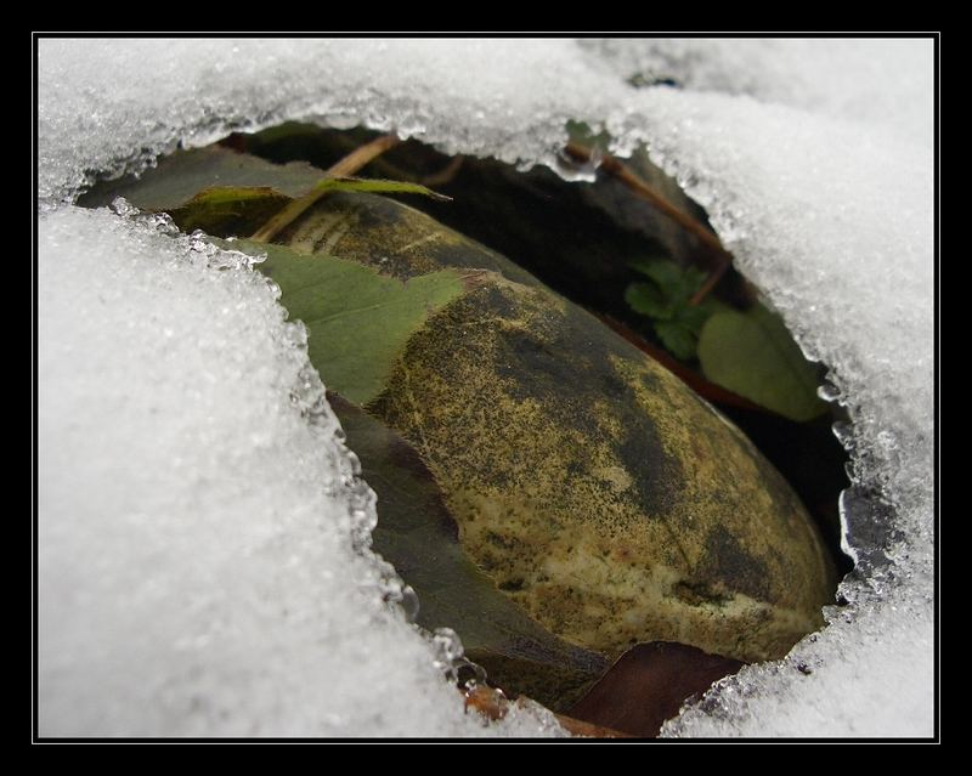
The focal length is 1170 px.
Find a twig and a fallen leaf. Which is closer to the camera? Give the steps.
Twig: pixel (662, 208), depth: about 25.8 cm
Fallen leaf: pixel (455, 575), depth: about 17.6 cm
Depths: 17.6 < 25.8
Closer: fallen leaf
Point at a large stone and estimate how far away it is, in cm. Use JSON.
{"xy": [581, 457], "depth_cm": 19.0}
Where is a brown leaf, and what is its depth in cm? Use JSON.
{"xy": [650, 686], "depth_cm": 18.9}
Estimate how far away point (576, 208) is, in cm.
25.3
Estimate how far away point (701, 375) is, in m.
0.24
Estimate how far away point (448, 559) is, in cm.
17.6
